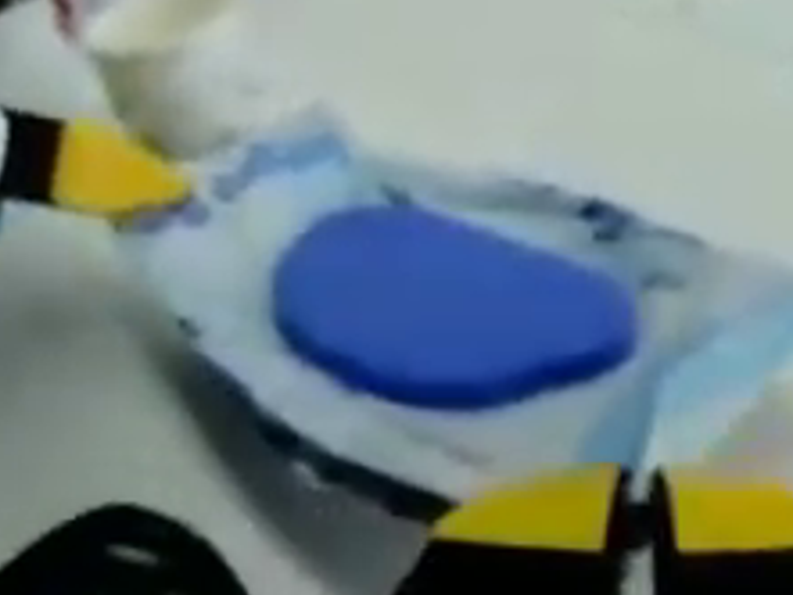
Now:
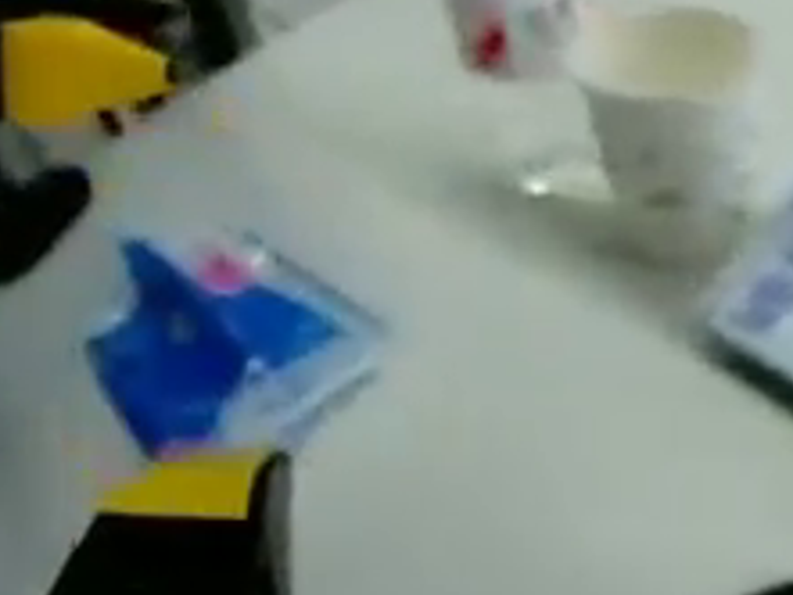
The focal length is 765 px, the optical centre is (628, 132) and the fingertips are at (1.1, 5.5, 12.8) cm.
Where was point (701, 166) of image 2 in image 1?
[170, 117]
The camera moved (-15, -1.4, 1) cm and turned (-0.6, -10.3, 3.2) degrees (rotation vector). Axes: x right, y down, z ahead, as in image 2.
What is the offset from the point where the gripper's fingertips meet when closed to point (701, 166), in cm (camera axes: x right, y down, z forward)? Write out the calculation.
In image 1: (170, 117)
Lens distortion: too large to triangulate
Depth ≈ 26.1 cm
Right of the camera = (x - centre x) · depth / focal length = (701 - 628) · 26.1 / 765 = 2.5 cm
Down from the camera = (y - centre y) · depth / focal length = (166 - 132) · 26.1 / 765 = 1.2 cm
Offset = (right, down, depth) - fingertips = (2.5, 1.2, 26.1) - (1.1, 5.5, 12.8) = (1.4, -4.3, 13.3) cm
Between the fingers? no
